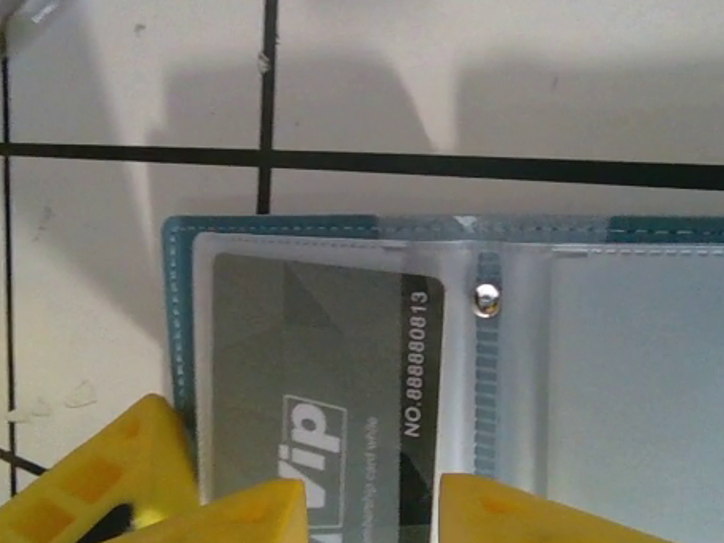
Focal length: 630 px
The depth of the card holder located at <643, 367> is 0.099 m.
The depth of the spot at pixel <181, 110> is 0.153 m.
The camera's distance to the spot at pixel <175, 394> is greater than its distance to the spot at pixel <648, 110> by 0.049 m.
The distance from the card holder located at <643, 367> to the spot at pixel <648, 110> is 0.042 m.
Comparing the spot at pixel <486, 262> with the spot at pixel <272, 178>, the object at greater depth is the spot at pixel <272, 178>.
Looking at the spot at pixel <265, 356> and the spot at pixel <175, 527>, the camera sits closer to the spot at pixel <175, 527>.
